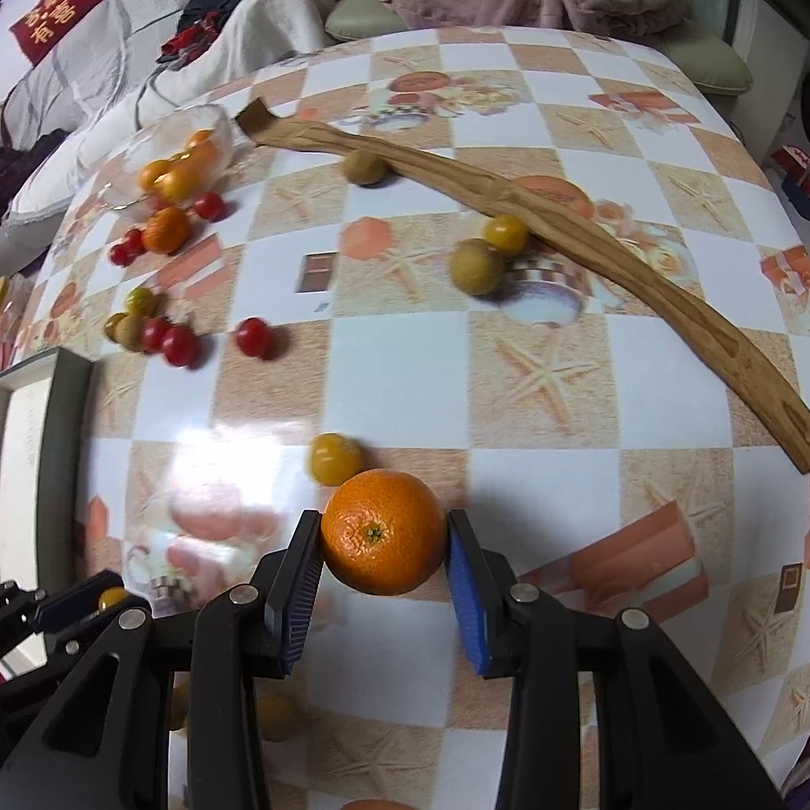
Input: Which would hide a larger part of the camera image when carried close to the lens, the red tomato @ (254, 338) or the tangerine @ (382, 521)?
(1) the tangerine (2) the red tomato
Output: 1
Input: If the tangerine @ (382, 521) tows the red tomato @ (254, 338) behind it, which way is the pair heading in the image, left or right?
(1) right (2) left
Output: 1
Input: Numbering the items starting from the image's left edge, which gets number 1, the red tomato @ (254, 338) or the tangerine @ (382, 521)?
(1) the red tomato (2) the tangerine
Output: 1
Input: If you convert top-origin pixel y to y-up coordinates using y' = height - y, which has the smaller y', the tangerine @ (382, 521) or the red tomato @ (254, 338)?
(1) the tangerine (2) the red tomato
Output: 1
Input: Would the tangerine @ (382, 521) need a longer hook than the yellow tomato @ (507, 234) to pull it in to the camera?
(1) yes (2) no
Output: 2
